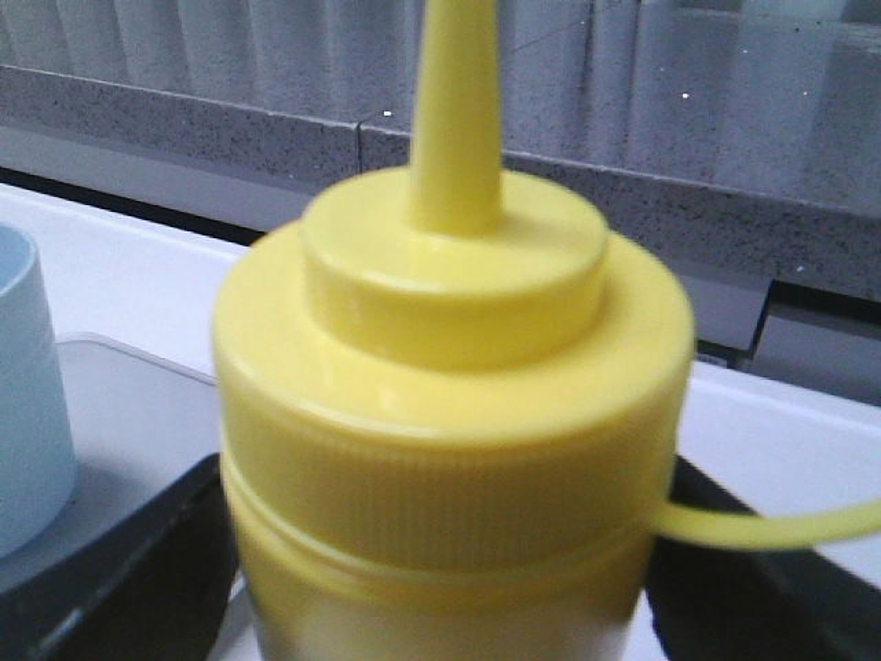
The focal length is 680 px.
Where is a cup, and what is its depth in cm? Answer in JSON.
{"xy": [37, 467], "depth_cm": 19.4}
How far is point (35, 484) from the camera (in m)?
0.195
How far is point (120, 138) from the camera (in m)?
0.456
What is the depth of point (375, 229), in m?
0.078
